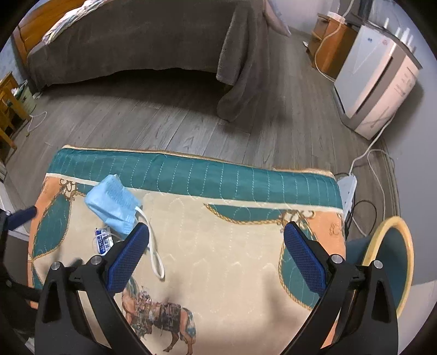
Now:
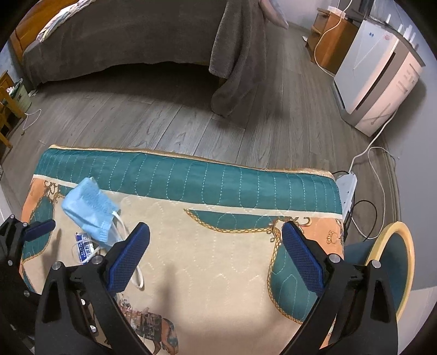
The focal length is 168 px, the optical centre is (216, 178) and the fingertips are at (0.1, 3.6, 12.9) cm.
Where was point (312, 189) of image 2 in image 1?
[315, 186]
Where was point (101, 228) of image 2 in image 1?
[126, 222]
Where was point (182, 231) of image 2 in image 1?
[201, 223]
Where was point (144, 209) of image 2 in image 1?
[166, 204]
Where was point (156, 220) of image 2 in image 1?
[178, 214]
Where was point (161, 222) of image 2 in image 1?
[183, 216]
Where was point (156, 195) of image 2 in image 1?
[178, 191]
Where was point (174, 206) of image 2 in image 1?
[195, 201]
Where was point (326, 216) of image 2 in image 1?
[328, 210]
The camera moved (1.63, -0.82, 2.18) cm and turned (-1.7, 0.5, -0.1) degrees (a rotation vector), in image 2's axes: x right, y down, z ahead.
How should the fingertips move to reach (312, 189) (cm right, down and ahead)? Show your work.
In image 1: (315, 186)
Lens distortion: too large to triangulate
Depth: about 17.7 cm
Right of the camera: about 11.4 cm
Down from the camera: about 1.3 cm
From the fingertips = (right, down, depth) - fingertips = (11.4, 1.3, 17.7) - (0.1, 3.6, 12.9) = (11.3, -2.3, 4.8) cm
Would the fingertips close on that exact spot? no
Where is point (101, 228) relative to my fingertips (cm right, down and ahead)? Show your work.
In image 1: (126, 222)
Lens distortion: too large to triangulate
Depth: about 12.8 cm
Right of the camera: about -10.9 cm
Down from the camera: about 4.8 cm
From the fingertips = (right, down, depth) - fingertips = (-10.9, 4.8, 12.8) - (0.1, 3.6, 12.9) = (-11.0, 1.2, -0.1) cm
Would the fingertips close on that exact spot? no
